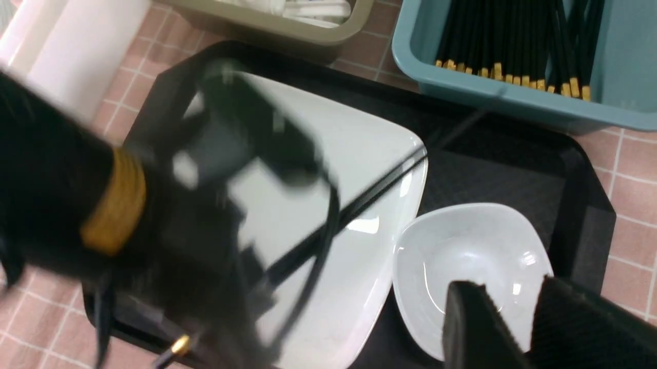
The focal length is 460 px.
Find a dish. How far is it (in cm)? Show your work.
Location: (473, 242)
Edge pixels: (394, 288), (552, 272)
Apparent span = √((552 - 394)² + (288 - 272)²) = 159 px
Actual span ≈ 12.9 cm
Distance = focal length × actual span / apparent span = 460 × 12.9 / 159 = 37.3 cm
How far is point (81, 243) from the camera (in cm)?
16.4
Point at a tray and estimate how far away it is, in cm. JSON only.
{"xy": [514, 164], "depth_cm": 43.6}
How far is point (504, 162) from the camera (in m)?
0.438
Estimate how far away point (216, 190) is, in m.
0.208
